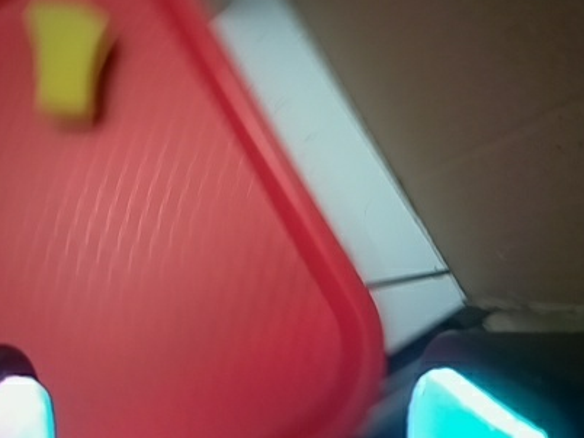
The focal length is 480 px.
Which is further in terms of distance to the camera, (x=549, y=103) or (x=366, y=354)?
(x=366, y=354)

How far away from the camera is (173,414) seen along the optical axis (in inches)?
9.25

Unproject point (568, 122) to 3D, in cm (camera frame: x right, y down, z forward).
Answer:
(8.2, -2.8, 14.9)

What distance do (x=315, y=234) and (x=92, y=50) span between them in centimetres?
14.4

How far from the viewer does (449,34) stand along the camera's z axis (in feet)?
0.563

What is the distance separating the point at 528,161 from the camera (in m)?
0.174

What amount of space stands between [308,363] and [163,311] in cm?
7.9

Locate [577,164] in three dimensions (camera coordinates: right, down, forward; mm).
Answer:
(88, -17, 155)

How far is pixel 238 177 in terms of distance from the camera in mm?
253

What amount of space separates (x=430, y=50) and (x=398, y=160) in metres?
0.078

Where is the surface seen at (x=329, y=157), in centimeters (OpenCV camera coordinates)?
(2.0, -3.3, 26.4)

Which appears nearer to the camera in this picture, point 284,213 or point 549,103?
point 549,103

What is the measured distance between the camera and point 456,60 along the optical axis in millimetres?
175

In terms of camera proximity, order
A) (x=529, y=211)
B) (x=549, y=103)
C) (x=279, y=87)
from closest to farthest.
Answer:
(x=549, y=103) → (x=529, y=211) → (x=279, y=87)

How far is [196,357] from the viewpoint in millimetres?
240

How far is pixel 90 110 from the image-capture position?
8.95 inches

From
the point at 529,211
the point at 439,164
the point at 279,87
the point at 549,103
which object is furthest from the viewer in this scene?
the point at 279,87

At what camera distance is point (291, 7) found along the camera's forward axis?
0.265 m

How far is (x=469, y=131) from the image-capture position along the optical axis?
0.632 feet

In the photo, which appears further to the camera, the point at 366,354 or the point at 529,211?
the point at 366,354

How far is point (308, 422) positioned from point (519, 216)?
138 mm

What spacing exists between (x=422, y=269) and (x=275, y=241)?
0.262 ft

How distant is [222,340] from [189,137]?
0.108 meters
